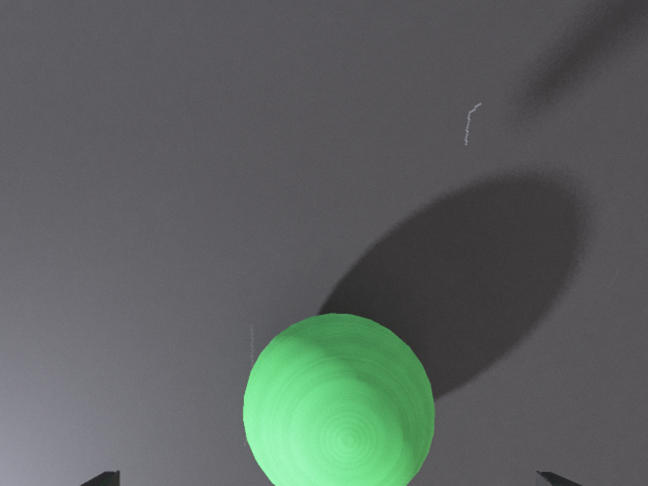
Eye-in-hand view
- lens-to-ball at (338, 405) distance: 6.6 inches
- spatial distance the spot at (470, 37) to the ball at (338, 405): 6.1 inches
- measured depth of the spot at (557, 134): 9.4 inches
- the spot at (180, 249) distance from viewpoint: 9.0 inches
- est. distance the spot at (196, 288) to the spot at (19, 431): 3.6 inches
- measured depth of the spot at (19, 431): 8.8 inches
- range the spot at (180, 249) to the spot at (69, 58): 3.5 inches
